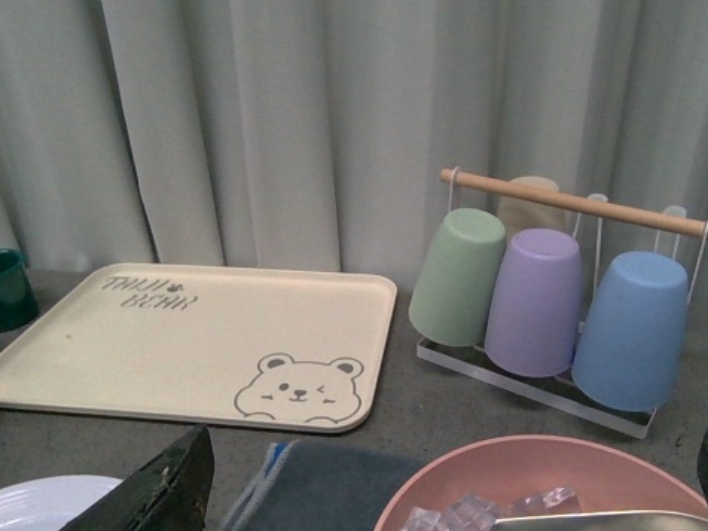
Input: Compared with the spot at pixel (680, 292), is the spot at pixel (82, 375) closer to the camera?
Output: no
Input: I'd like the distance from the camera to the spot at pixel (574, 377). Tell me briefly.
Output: I'd say 462mm.
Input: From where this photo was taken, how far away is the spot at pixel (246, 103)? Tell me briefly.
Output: Roughly 618mm from the viewpoint.
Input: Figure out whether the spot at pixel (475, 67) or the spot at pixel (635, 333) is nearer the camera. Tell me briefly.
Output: The spot at pixel (635, 333), I think.
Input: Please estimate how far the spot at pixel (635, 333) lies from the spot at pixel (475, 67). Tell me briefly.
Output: Estimated: 315mm.
